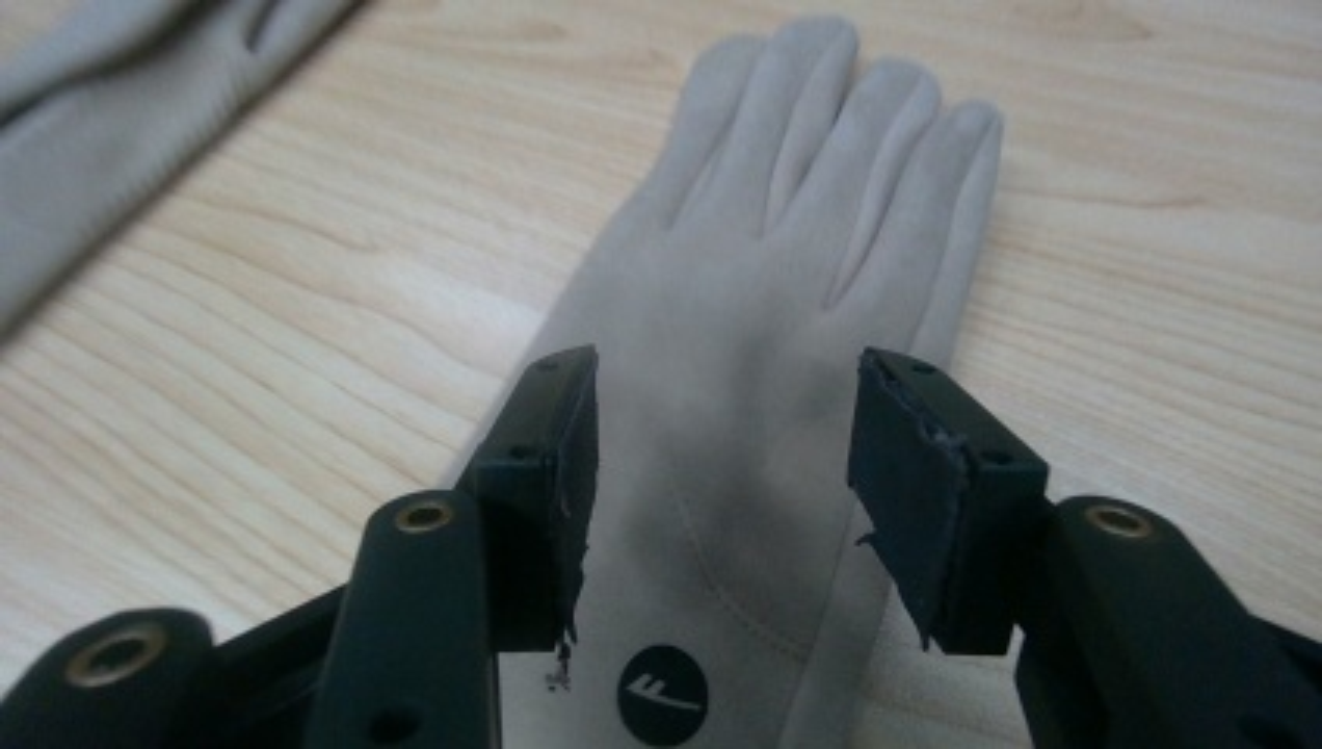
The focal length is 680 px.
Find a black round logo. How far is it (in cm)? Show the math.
Location: (662, 681)
Edge pixels: (618, 695), (706, 695)
Span in the image = 706 − 618 = 88 px
True span ≈ 1.3 cm
Depth = focal length × true span ÷ span in the image = 680 × 1.3 ÷ 88 = 10.0 cm
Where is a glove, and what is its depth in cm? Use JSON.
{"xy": [126, 88], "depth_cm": 18.7}
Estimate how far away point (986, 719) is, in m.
0.12
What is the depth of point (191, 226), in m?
0.18
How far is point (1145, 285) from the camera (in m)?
0.16
